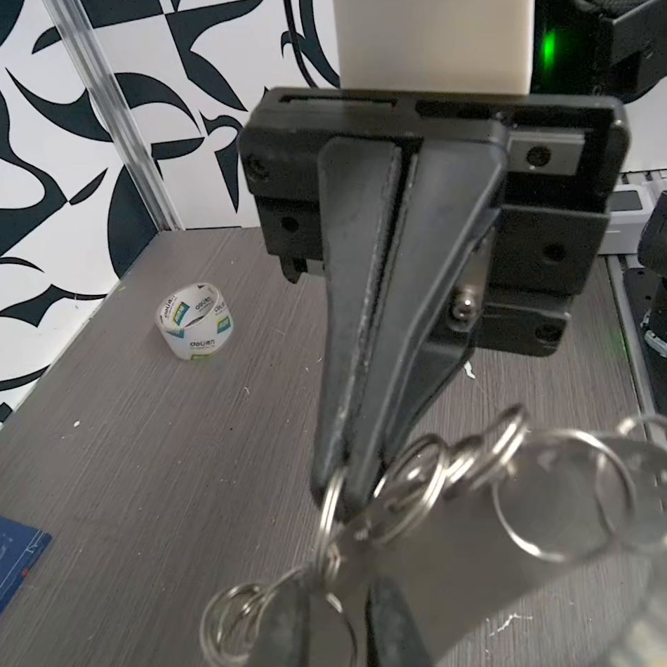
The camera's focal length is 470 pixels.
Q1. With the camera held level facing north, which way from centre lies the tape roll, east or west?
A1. West

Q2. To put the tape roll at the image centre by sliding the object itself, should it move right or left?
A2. Right

